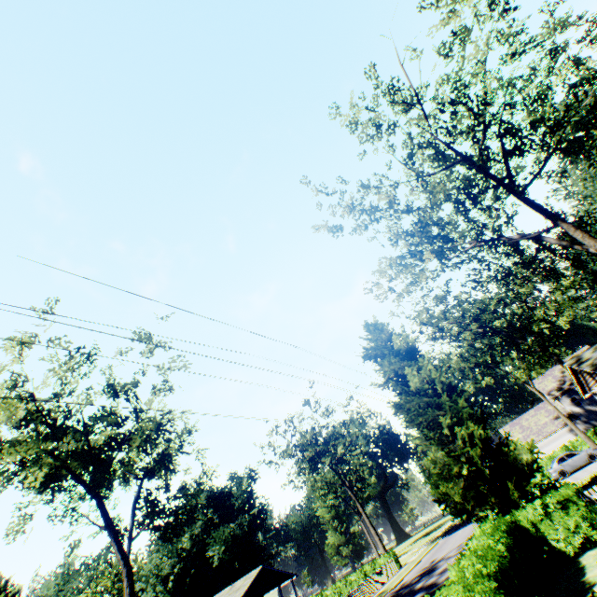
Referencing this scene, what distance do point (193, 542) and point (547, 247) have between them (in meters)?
61.5

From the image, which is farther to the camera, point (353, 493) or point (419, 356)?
point (353, 493)

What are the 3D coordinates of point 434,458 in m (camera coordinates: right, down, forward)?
(8.40, 9.91, 18.48)

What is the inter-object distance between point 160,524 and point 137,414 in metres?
9.58

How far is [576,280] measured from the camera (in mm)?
39406

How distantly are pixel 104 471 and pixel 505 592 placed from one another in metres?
21.4

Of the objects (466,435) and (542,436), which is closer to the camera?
(466,435)

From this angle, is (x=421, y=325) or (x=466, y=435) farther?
(x=421, y=325)

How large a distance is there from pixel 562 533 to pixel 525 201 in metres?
15.4

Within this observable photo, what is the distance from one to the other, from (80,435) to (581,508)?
23.8 meters

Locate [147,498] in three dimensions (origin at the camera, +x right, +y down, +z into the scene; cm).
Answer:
(-1106, 1468, 2191)

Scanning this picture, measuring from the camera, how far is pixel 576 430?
34875 mm

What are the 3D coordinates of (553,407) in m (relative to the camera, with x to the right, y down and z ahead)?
(31.52, 13.42, 36.88)

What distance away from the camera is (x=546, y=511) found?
11789 millimetres

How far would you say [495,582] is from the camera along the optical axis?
21.8ft

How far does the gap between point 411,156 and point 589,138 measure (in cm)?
2897

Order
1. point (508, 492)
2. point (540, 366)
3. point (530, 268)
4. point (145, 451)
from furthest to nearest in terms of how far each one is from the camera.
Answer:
point (540, 366), point (145, 451), point (530, 268), point (508, 492)

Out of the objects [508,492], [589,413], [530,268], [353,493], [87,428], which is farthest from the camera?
[589,413]

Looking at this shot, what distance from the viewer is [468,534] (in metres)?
30.0

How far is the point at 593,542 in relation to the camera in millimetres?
11406

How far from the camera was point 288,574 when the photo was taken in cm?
3600

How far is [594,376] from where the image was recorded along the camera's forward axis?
22484 millimetres

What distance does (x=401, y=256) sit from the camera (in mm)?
20125
